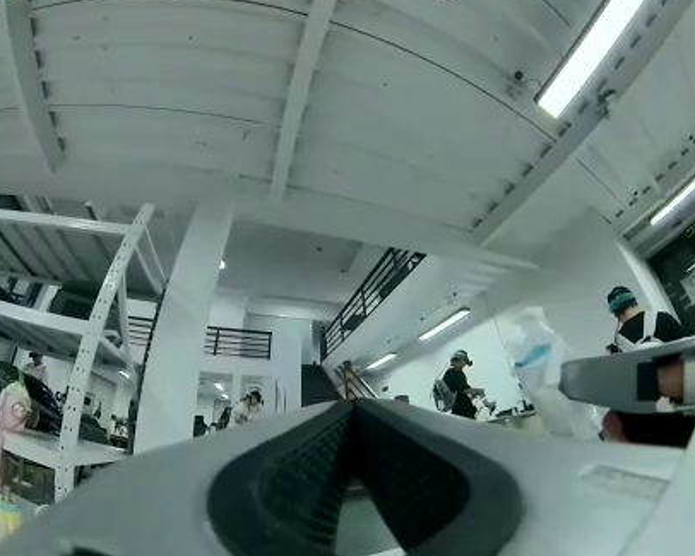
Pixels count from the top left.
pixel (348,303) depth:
239.9 in
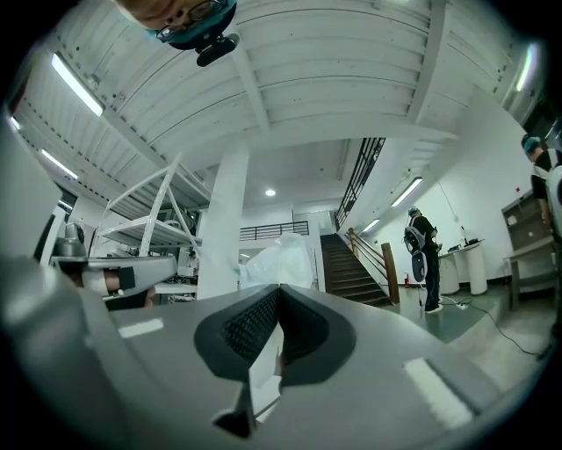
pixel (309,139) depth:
57.4 in
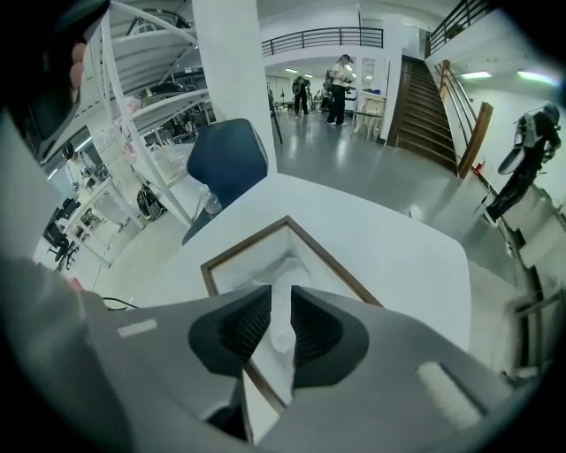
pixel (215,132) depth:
21.3 in
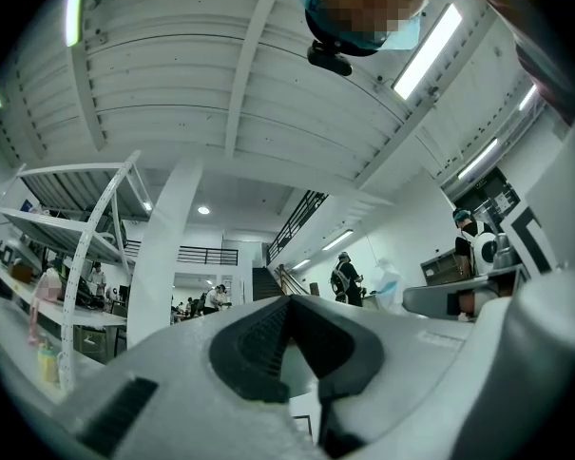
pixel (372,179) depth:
81.1 in
